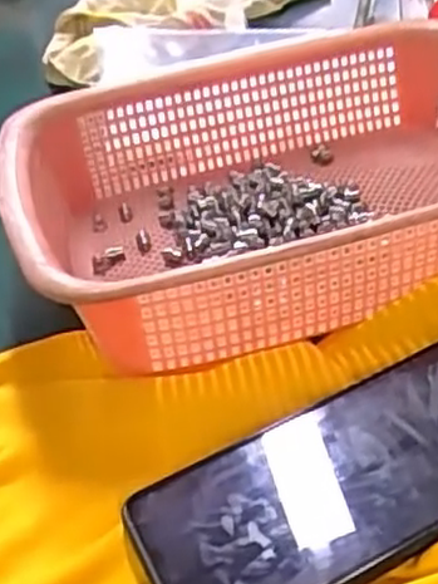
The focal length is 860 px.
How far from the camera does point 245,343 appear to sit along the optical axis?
397 mm

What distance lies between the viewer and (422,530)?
1.014 ft

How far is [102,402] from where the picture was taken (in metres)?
0.400

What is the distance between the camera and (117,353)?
385 mm

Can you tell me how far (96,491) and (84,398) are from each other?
2.18 inches

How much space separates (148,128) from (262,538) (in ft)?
0.975

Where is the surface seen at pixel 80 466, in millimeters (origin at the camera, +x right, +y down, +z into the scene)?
(-59, 75, 371)

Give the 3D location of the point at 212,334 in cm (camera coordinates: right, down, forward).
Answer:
(-0.3, 1.9, 38.9)

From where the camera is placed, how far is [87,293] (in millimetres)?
348

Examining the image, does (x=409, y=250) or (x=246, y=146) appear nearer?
(x=409, y=250)

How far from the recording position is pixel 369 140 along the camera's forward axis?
56.7cm

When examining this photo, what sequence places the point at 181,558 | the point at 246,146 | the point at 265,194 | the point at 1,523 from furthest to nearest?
1. the point at 246,146
2. the point at 265,194
3. the point at 1,523
4. the point at 181,558

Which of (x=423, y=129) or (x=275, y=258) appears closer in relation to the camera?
(x=275, y=258)

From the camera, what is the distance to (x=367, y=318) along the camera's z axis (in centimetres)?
40.8

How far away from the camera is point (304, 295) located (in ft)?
1.270

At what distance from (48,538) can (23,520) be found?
17 mm

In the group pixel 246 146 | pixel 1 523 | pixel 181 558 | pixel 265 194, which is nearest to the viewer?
pixel 181 558

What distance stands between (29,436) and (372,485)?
0.156 meters

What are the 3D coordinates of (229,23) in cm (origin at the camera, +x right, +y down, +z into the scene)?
(0.9, -23.5, 75.2)

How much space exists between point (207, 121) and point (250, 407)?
24.1cm

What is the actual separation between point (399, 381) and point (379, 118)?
0.837 ft

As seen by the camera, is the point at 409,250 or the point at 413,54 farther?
the point at 413,54

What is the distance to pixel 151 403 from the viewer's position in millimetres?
390
